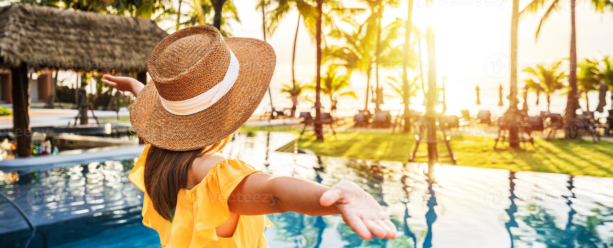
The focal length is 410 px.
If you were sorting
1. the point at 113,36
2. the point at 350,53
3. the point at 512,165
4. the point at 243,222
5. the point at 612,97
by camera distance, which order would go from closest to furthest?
the point at 243,222 → the point at 512,165 → the point at 113,36 → the point at 612,97 → the point at 350,53

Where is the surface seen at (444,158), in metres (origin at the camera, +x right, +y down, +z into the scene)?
(3.35, 0.83, 9.87)

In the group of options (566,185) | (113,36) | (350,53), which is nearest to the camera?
(566,185)

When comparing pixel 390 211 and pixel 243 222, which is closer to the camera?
pixel 243 222

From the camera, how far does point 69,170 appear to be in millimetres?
8234

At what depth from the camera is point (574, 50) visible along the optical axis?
15.7 m

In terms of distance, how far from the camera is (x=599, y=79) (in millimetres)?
19000

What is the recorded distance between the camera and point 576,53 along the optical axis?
15711mm

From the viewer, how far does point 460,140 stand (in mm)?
14023

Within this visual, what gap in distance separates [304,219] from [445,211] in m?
1.93

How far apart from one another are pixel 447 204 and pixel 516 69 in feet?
25.6

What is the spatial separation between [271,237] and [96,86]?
90.8ft

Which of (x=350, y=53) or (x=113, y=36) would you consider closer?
(x=113, y=36)

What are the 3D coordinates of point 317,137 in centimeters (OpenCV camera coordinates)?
(36, 45, 1391)

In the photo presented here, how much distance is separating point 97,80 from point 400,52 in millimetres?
22911

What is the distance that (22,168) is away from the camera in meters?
8.36

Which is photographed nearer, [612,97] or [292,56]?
[612,97]

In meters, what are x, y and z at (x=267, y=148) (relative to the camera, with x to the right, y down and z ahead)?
(-1.08, 0.67, 11.22)

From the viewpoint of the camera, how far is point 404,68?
53.4ft

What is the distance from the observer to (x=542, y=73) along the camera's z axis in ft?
77.9

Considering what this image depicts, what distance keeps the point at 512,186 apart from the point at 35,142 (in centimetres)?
1092

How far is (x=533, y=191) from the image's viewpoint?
6.35m

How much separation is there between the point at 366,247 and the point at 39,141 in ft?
31.4
